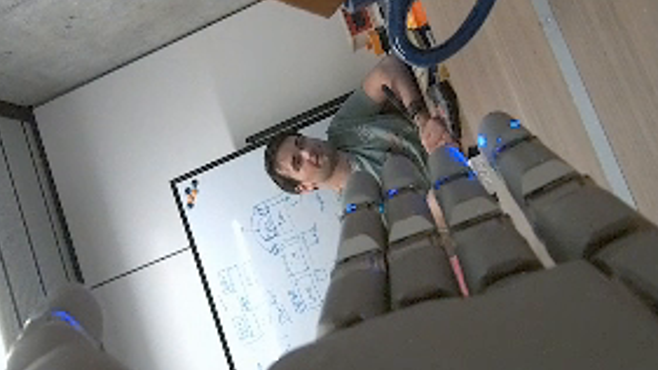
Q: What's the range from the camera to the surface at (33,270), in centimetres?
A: 232.8 cm.
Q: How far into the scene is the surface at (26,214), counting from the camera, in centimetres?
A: 241.1 cm.
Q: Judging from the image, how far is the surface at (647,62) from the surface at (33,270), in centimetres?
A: 262.5 cm.
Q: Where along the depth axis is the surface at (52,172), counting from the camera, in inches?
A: 107.1 in.
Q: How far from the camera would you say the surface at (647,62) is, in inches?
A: 9.0 in.
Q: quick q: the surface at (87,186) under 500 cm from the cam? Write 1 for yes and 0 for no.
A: 1
